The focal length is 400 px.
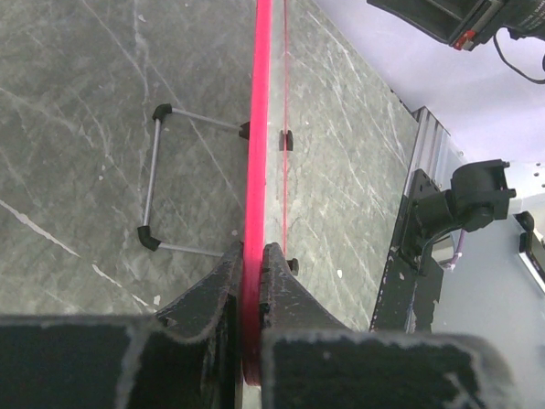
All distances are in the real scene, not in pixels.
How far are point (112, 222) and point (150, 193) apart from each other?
0.156ft

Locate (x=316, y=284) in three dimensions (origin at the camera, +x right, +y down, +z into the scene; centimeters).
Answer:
(5.3, 9.6, 47.7)

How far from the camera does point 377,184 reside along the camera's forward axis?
24.71 inches

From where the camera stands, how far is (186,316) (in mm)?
81

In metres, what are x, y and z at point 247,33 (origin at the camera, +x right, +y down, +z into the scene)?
(-0.035, -0.240, 0.551)

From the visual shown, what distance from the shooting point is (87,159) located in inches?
13.91

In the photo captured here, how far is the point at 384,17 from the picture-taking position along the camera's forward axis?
0.733 m

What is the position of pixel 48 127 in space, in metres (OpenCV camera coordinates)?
(-0.195, -0.067, 0.341)

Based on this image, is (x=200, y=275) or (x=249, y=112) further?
(x=249, y=112)

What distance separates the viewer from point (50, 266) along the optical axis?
308 mm

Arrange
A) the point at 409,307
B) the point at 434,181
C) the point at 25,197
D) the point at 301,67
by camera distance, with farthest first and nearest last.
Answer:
1. the point at 434,181
2. the point at 301,67
3. the point at 409,307
4. the point at 25,197

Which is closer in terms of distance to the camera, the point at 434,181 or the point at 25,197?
the point at 25,197

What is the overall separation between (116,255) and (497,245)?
793mm

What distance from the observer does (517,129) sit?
2.605ft

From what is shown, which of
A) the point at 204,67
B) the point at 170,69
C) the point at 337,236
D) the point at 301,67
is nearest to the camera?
the point at 170,69

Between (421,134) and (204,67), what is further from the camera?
(421,134)

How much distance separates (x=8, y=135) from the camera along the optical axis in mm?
319

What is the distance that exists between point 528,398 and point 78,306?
30.52 inches

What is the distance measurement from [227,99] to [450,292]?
1.568 feet

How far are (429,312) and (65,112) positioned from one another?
54.4cm

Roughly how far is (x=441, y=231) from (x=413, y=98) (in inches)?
13.37

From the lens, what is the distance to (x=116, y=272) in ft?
1.107

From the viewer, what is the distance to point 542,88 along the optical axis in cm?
71.9
